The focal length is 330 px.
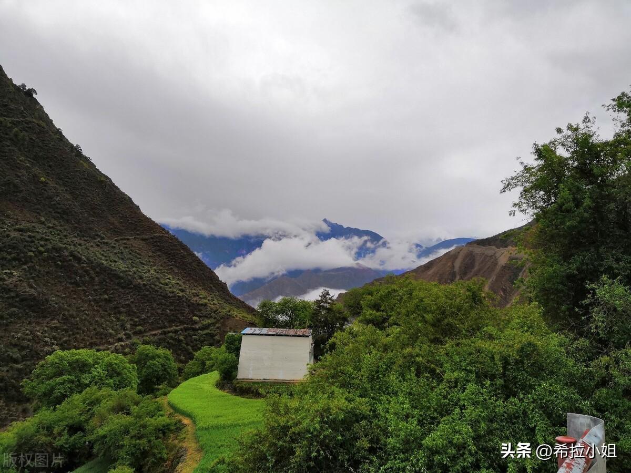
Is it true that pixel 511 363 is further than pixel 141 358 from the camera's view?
No

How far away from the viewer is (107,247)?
5556cm

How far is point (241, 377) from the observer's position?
24453 millimetres

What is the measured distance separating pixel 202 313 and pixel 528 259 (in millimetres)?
48225

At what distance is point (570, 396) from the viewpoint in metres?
8.26

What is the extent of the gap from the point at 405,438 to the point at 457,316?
721 centimetres

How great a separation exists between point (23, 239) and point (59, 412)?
37563 millimetres

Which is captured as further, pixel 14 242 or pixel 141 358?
pixel 14 242

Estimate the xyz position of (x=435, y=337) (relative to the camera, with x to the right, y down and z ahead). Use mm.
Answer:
(4726, 3982, 12984)

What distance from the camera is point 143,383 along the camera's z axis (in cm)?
3216

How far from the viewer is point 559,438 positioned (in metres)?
6.77

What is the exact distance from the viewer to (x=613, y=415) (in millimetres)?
8188

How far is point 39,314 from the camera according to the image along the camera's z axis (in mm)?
38344

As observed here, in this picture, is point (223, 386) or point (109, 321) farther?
point (109, 321)

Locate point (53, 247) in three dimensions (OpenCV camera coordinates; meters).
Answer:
(-36.83, 1.59, 46.47)

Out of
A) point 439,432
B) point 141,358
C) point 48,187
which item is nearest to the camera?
point 439,432

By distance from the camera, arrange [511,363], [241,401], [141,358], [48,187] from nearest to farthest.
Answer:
[511,363]
[241,401]
[141,358]
[48,187]

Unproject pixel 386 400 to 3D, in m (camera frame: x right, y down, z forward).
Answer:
(2.07, 4.78, 9.64)

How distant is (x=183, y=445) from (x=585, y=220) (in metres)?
21.1

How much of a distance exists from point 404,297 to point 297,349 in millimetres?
10157

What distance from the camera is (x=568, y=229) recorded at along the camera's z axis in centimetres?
1466

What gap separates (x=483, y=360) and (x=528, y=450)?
2834 millimetres

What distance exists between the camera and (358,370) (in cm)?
1189
